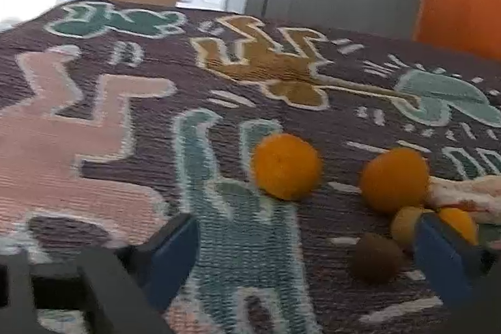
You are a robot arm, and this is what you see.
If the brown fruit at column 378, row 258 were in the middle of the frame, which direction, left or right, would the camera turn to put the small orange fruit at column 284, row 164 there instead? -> left
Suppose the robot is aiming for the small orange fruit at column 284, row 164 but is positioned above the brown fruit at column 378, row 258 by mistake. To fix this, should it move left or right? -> left
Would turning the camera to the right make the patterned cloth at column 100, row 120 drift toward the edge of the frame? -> yes
